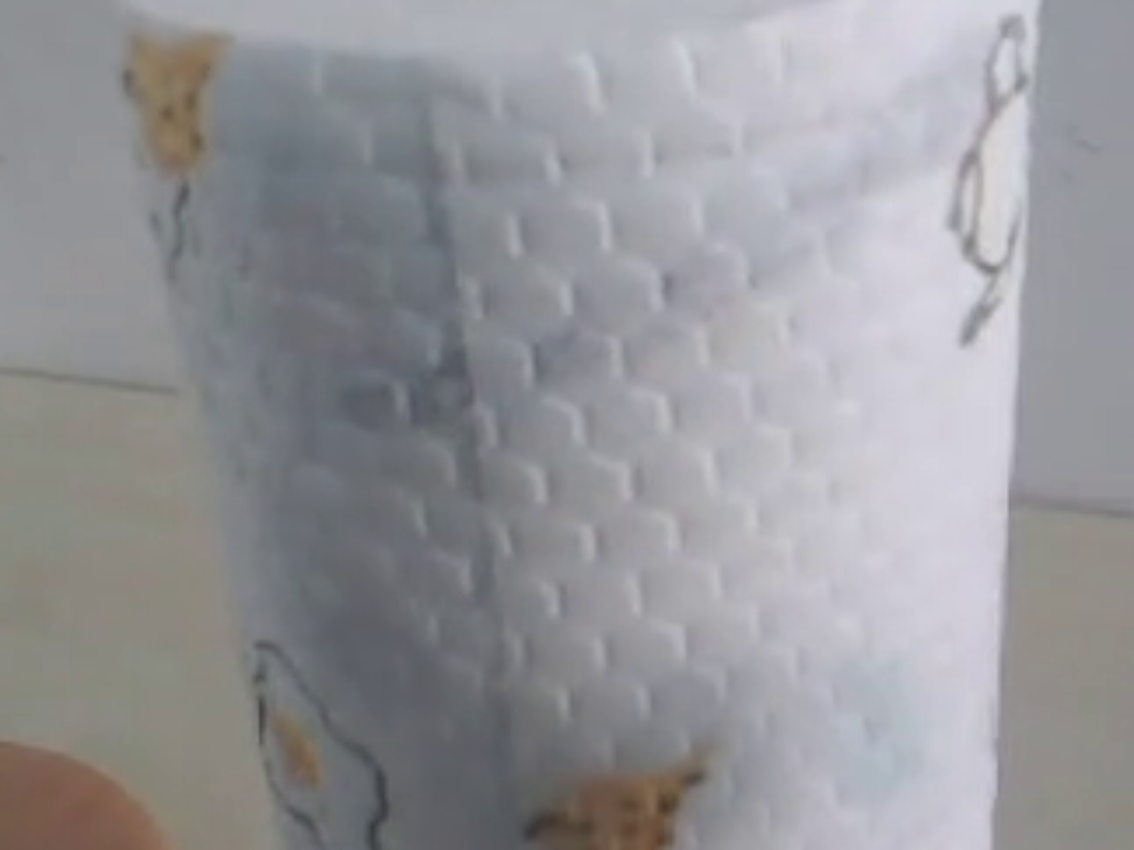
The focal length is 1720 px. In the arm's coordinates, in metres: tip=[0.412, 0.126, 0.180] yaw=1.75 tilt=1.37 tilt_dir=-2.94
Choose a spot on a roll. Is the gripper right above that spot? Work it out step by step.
Roll: pixel (579, 110)
Where the gripper would land: below the image
Offset right in the image ≈ 0.002 m
Offset up in the image ≈ 0.027 m
Image right, in the arm's axes = (cos(yaw), sin(yaw)) = (cos(1.75), sin(1.75)) = (-0.178, 0.984)
Image up, in the arm's axes = (-sin(yaw), cos(yaw)) = (-0.984, -0.178)
Move = offset right * image right + offset up * image up = 0.002 * (-0.178, 0.984) + 0.027 * (-0.984, -0.178) = (-0.027, -0.003) m
Goal = tip + move = (0.412, 0.126) + (-0.027, -0.003) = (0.385, 0.123) m
Length of the move = sqrt((-0.027)^2 + (-0.003)^2) = 0.027 m
Lined up (within 0.02 m)? 0.027 >= 0.02, so no
